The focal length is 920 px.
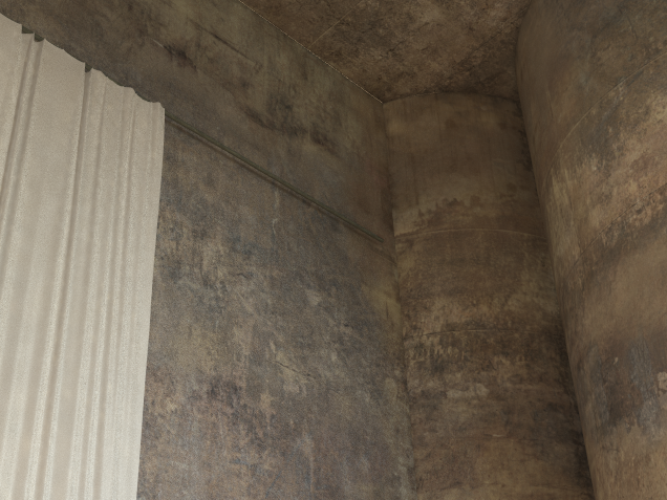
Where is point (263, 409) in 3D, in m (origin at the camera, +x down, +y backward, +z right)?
(1.66, -9.47, -0.73)

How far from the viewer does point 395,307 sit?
12.1 m

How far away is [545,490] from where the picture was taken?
1057 cm

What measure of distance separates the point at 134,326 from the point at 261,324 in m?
1.90

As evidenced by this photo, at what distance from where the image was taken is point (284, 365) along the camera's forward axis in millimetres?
10032

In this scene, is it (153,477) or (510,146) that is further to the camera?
(510,146)

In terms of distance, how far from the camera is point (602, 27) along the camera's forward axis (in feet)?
37.3

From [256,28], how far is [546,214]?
15.0 feet

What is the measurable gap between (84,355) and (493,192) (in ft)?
23.3

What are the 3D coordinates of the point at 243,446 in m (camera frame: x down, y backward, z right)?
(1.95, -9.02, -0.89)

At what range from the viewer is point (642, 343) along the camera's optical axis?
925cm

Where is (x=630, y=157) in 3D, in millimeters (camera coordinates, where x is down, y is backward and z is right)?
(-958, -10238, 3163)

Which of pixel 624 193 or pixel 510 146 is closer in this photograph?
pixel 624 193

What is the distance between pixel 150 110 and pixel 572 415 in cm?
616

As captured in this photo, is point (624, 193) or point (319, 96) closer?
point (624, 193)

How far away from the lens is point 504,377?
1141 centimetres

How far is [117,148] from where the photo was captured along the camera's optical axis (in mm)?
9552

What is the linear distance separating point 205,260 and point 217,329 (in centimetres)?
82

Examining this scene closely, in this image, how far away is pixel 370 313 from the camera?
11665 mm

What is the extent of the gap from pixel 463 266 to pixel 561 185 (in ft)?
5.72

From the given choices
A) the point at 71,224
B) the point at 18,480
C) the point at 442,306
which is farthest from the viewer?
the point at 442,306

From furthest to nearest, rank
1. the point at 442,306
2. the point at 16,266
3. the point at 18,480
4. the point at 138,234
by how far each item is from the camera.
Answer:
the point at 442,306, the point at 138,234, the point at 16,266, the point at 18,480

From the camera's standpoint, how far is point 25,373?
743 centimetres
